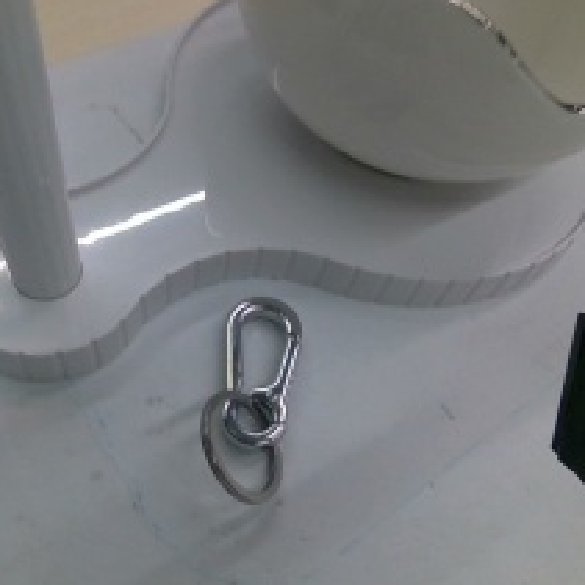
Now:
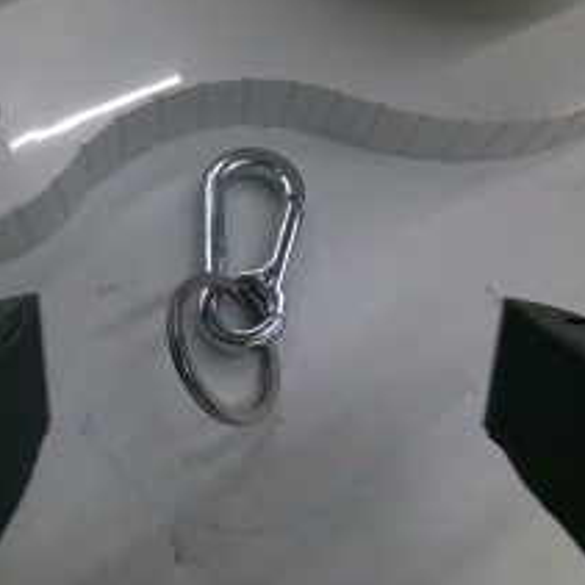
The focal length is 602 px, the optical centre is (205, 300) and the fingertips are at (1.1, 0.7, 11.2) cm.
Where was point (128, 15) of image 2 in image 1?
[177, 200]
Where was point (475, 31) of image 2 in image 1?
[427, 214]
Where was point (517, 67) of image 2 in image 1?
[459, 241]
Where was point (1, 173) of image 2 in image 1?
[84, 315]
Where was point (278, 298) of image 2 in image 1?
[281, 409]
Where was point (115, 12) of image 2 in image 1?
[167, 198]
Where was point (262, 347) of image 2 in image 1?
[269, 446]
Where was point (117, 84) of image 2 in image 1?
[167, 250]
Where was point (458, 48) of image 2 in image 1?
[415, 226]
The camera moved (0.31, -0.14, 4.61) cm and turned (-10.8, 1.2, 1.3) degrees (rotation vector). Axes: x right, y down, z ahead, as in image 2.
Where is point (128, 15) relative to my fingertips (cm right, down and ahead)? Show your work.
Same point in image 1: (177, 200)
Lens distortion: small
With the camera's turn undone = (177, 200) rotated by (10.8, -1.2, -1.3) degrees = (159, 79)
Shift in y = 79 − 15 = 64 px
Pixels from centre = 79 − 300 = -221 px
Depth = (focal length × move down − pixels from centre × move ahead) / shift = (602 × (-0.14) − (-221) × 4.61) / 64 = (-84.28 − (-1018.81)) / 64 = 934.53 / 64 = 14.6 cm
Right of the camera = (x − centre x) × depth / focal length = (128 − 205) × 14.6 / 602 = -1.9 cm
Down from the camera = (y − centre y) × depth / focal length = (15 − 300) × 14.6 / 602 = -6.9 cm
From the fingertips = (right, down, depth) − fingertips = (-1.9, -6.9, 14.6) − (1.1, 0.7, 11.2) = (-3.0, -7.6, 3.4) cm
Between the fingers? no
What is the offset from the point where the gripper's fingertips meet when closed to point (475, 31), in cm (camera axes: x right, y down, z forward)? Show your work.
Same point in image 1: (427, 214)
Lens distortion: small
With the camera's turn undone = (427, 214) rotated by (10.8, -1.2, -1.3) degrees = (419, 89)
Shift in y = 89 − 31 = 58 px
Pixels from centre = 89 − 300 = -211 px
Depth = (focal length × move down − pixels from centre × move ahead) / shift = (602 × (-0.14) − (-211) × 4.61) / 58 = (-84.28 − (-972.71)) / 58 = 888.43 / 58 = 15.3 cm
Right of the camera = (x − centre x) × depth / focal length = (475 − 205) × 15.3 / 602 = 6.9 cm
Down from the camera = (y − centre y) × depth / focal length = (31 − 300) × 15.3 / 602 = -6.8 cm
From the fingertips = (right, down, depth) − fingertips = (6.9, -6.8, 15.3) − (1.1, 0.7, 11.2) = (5.8, -7.5, 4.1) cm
Between the fingers? no
